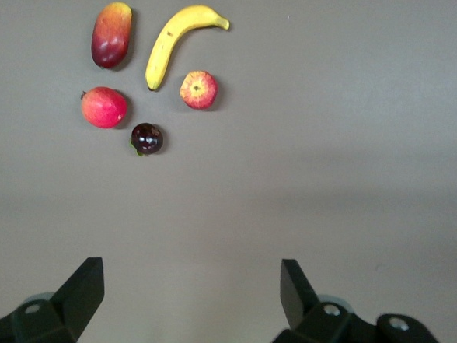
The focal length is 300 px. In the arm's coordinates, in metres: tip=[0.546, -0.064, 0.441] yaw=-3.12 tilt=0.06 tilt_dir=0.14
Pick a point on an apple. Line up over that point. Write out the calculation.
Apple: pixel (198, 89)
Spot straight below the gripper: (219, 170)
Gap right in the picture ~ -0.031 m
Gap up in the picture ~ 0.152 m
Picture right, in the arm's axes = (cos(yaw), sin(yaw)) = (cos(-3.12), sin(-3.12)) = (-1.000, -0.022)
Picture up, in the arm's axes = (-sin(yaw), cos(yaw)) = (0.022, -1.000)
Move = gap right * picture right + gap up * picture up = -0.031 * (-1.000, -0.022) + 0.152 * (0.022, -1.000) = (0.034, -0.151) m
New position = tip + move = (0.546, -0.064) + (0.034, -0.151) = (0.580, -0.215) m
Length of the move = sqrt(0.034**2 + (-0.151)**2) = 0.155 m
Lined up before the move (within 0.02 m)? 0.155 >= 0.02, so no
